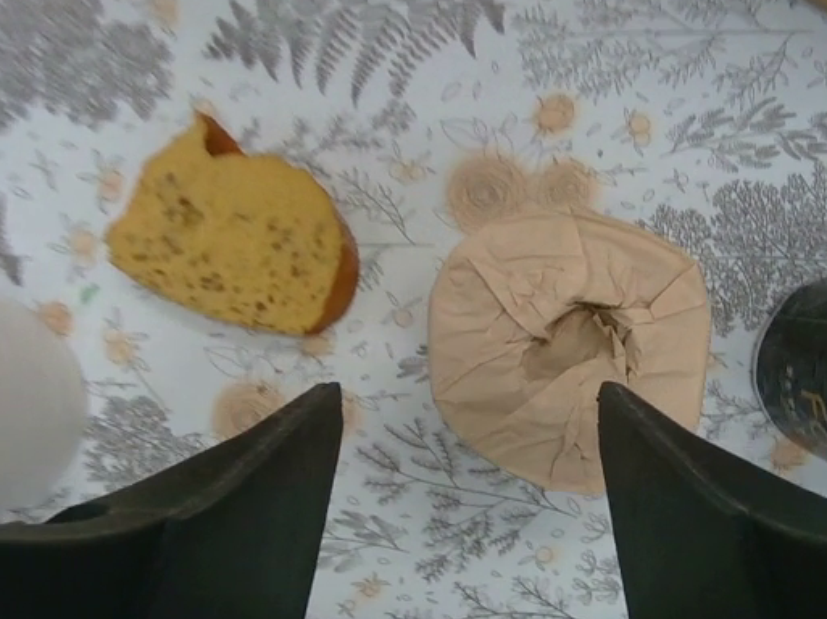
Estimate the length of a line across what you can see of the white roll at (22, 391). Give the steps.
Physical span: about 10.7 cm
Edge pixels: (22, 307), (22, 506)
Span in the image = 506 - 307 = 199 px
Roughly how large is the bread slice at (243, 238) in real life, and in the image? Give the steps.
Physical span: about 11.6 cm
Edge pixels: (140, 180), (350, 299)
Span in the image = sqrt((350 - 140)^2 + (299 - 180)^2) = 241 px
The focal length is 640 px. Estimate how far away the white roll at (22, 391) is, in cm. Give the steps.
Depth = focal length * physical span / span in the image = 640 * 10.7 / 199 = 34.4 cm
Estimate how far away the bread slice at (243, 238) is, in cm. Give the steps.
Depth = focal length * physical span / span in the image = 640 * 11.6 / 241 = 30.8 cm
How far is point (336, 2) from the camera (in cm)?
32.6
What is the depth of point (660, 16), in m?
0.329
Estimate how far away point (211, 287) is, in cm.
30.8
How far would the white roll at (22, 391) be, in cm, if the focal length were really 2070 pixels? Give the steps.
Depth = focal length * physical span / span in the image = 2070 * 10.7 / 199 = 111.3 cm
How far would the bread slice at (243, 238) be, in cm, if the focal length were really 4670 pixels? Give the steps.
Depth = focal length * physical span / span in the image = 4670 * 11.6 / 241 = 224.8 cm
